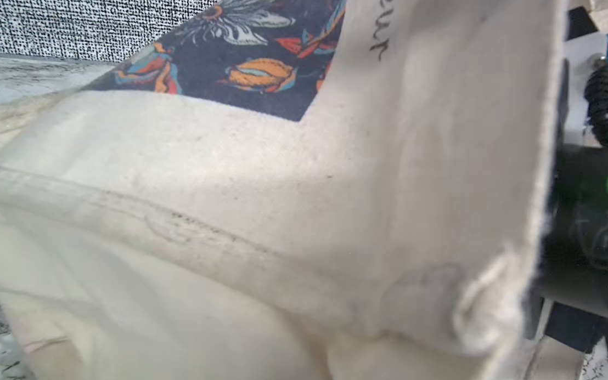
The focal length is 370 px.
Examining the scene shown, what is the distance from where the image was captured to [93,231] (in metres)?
0.120

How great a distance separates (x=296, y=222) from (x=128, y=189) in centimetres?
5.5

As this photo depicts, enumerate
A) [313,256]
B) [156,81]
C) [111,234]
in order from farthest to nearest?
1. [156,81]
2. [111,234]
3. [313,256]

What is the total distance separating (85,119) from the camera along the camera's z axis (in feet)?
0.441

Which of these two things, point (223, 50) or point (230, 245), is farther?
point (223, 50)

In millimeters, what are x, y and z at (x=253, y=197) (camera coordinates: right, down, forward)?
(-14, 2, 106)

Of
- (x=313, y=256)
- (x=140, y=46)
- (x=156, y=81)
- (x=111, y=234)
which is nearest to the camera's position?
(x=313, y=256)

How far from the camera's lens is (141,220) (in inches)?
4.41

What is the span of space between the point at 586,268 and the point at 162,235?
0.414 ft

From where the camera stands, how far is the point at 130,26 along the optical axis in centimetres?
46.2

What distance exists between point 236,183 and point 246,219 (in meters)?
0.012

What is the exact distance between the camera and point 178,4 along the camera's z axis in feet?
1.504

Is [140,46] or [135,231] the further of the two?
[140,46]

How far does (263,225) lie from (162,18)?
44.5cm

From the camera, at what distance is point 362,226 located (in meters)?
0.088

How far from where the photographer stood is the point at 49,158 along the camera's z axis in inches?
5.17

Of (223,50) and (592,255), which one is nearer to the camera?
(592,255)

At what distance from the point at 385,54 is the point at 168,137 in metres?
0.072

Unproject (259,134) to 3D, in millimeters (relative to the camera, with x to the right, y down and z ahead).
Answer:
(-13, -16, 115)

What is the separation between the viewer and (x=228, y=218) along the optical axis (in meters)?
0.105

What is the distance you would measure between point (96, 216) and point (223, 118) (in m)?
0.047

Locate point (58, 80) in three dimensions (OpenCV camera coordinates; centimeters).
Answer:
(-24.8, -10.5, 40.2)

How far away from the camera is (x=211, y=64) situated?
13.9 centimetres
